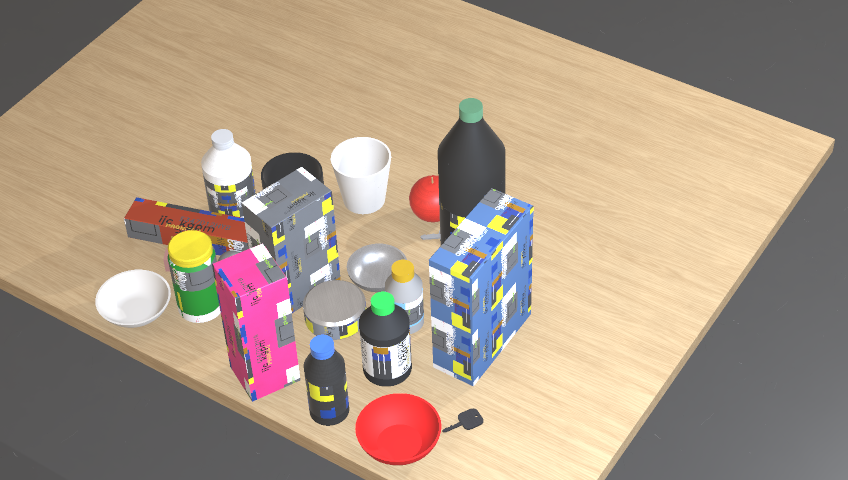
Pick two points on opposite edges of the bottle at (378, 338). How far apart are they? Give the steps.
Actual size ≈ 6.3 cm
Endpoints: (360, 340), (409, 337)
Size in pixels = √((409 − 360)² + (340 − 337)²) = 49 px
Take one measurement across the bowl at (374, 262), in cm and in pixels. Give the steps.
Actual size ≈ 7.4 cm
Endpoints: (358, 286), (387, 245)
Size in pixels = √((387 − 358)² + (286 − 245)²) = 50 px
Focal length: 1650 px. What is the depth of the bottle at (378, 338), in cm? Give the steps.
Depth = focal length × actual size ÷ size in pixels = 1650 × 6.3 ÷ 49 = 212.1 cm
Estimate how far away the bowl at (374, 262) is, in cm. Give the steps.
Depth = focal length × actual size ÷ size in pixels = 1650 × 7.4 ÷ 50 = 244.2 cm
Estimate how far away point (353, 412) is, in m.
2.134
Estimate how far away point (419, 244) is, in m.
2.342
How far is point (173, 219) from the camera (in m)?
2.336
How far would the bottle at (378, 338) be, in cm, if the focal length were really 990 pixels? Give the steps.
Depth = focal length × actual size ÷ size in pixels = 990 × 6.3 ÷ 49 = 127.3 cm
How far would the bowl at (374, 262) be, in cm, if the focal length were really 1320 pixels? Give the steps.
Depth = focal length × actual size ÷ size in pixels = 1320 × 7.4 ÷ 50 = 195.4 cm
